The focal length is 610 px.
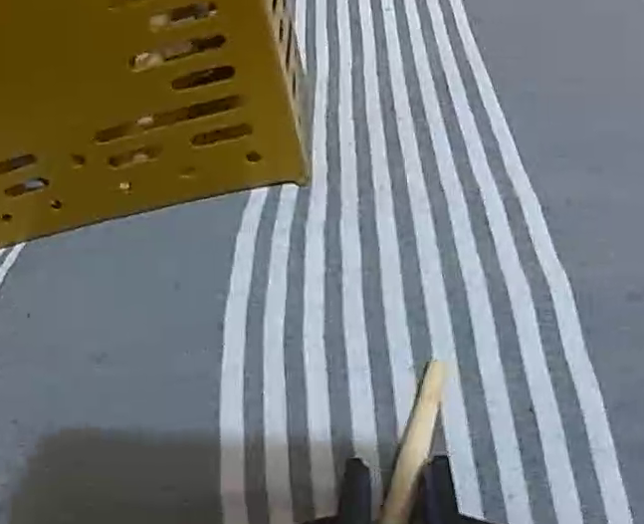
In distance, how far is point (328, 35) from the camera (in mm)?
266

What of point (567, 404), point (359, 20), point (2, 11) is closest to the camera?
point (567, 404)

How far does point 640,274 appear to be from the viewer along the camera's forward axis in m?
0.14

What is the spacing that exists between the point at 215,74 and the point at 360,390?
0.10 m

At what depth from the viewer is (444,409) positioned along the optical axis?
13.2 cm

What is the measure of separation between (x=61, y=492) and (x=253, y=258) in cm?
8.5

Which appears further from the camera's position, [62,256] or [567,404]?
[62,256]

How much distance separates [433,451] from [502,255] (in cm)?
5.9

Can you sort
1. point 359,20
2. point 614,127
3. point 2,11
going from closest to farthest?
point 2,11
point 614,127
point 359,20

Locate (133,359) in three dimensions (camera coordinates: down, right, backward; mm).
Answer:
(26, -52, -162)

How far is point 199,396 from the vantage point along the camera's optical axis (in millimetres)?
149

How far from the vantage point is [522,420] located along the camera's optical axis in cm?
12.6

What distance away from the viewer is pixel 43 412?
6.12 inches

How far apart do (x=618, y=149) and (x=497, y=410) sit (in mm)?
102

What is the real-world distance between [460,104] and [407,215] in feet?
0.20

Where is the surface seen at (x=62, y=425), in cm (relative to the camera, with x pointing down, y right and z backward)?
(4.2, -7.1, -15.1)

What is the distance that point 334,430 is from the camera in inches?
5.31

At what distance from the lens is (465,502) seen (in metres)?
0.12

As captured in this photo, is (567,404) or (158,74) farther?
(158,74)

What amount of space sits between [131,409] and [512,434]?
94 mm

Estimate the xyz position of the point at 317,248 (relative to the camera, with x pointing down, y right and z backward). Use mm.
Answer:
(-4, -1, -175)

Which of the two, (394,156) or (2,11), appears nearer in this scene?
(2,11)

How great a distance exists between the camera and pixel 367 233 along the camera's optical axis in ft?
0.57
